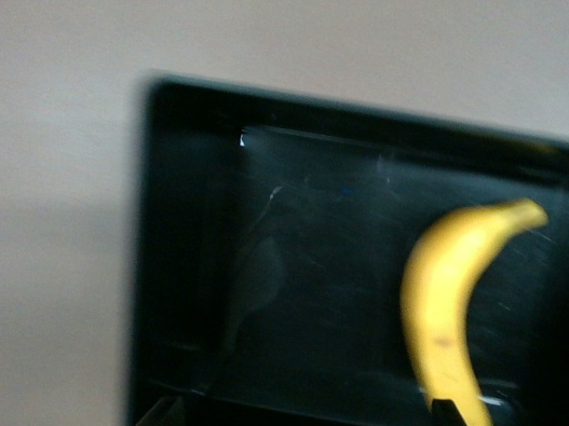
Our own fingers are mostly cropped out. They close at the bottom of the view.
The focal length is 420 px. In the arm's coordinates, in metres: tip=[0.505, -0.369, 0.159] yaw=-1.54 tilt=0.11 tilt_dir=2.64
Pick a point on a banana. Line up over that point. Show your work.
Banana: at (449, 312)
Where the gripper would land: (332, 305)
Offset right in the image ≈ 0.081 m
Offset up in the image ≈ 0.006 m
Image right, in the arm's axes = (cos(yaw), sin(yaw)) = (cos(-1.54), sin(-1.54)) = (0.031, -1.000)
Image up, in the arm's axes = (-sin(yaw), cos(yaw)) = (1.000, 0.031)
Move = offset right · image right + offset up · image up = 0.081 · (0.031, -1.000) + 0.006 · (1.000, 0.031) = (0.009, -0.081) m
Goal = tip + move = (0.505, -0.369) + (0.009, -0.081) = (0.514, -0.450) m
Distance to move = √(0.009² + (-0.081)²) = 0.081 m
Lined up before moving (within 0.02 m)? 0.081 ≥ 0.02, so no
